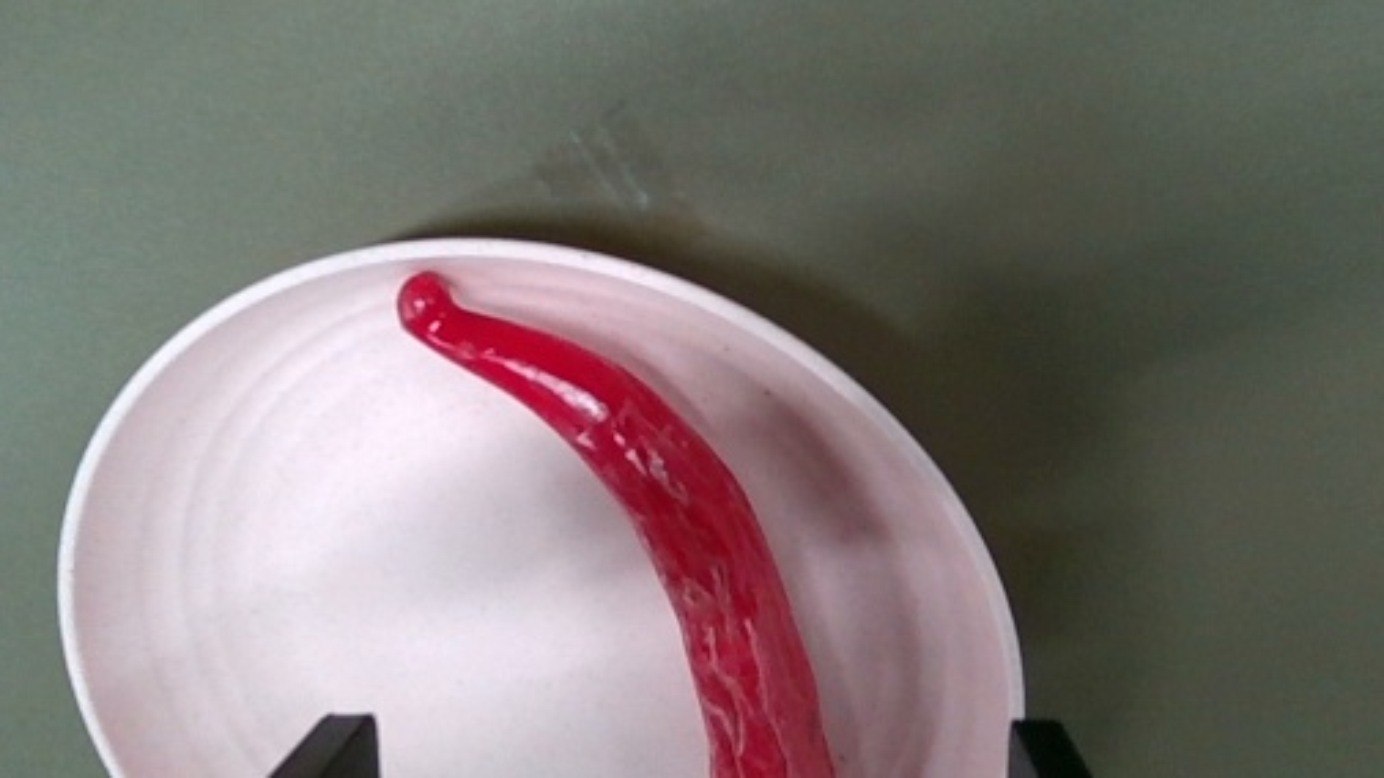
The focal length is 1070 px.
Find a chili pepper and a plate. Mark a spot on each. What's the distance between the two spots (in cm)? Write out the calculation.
Chili pepper: at (771, 768), depth ≈ 20.8 cm
Plate: at (313, 527), depth ≈ 22.8 cm
Offset across the image ≈ 10.8 cm
Depth offset = 22.8 - 20.8 = 2.0 cm
Distance = √(offset across the image² + depth offset²) = √(10.8² + 2.0²) = 11.0 cm
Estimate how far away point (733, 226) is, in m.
0.201
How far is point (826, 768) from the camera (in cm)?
22.2
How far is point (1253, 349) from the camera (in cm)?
19.9
